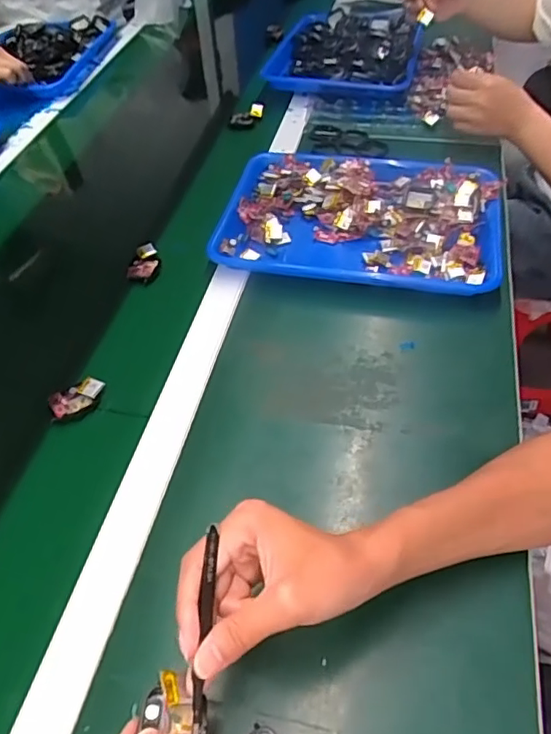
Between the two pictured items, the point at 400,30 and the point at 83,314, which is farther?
the point at 83,314

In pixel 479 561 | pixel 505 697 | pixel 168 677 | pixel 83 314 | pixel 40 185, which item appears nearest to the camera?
pixel 168 677

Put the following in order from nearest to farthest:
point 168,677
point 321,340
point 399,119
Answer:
point 168,677, point 321,340, point 399,119

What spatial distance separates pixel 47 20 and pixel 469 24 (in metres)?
0.885

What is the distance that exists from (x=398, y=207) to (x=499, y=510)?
1.463 feet

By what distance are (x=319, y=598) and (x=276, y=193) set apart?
0.558 m

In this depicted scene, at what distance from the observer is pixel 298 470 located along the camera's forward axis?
50.3 cm

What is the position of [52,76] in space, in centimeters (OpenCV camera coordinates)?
(-40.8, -53.4, 105.1)

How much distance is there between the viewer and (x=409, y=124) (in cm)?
89.0

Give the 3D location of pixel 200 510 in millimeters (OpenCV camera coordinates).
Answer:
(-63, 121, 482)

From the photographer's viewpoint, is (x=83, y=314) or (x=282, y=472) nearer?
(x=282, y=472)

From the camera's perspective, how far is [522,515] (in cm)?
41.1

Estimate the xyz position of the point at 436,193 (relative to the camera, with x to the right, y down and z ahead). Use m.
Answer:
(0.209, -0.225, 0.742)

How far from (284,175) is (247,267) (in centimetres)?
18.4

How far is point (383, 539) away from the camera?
370 mm

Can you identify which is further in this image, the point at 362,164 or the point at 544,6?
the point at 544,6

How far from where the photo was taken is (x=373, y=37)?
3.399 ft

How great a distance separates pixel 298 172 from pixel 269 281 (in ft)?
0.646

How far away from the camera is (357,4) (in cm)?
115.3

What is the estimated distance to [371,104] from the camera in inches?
36.03

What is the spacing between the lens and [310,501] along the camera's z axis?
486mm

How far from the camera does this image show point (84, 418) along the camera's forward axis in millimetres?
552

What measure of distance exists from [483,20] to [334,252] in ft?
2.119
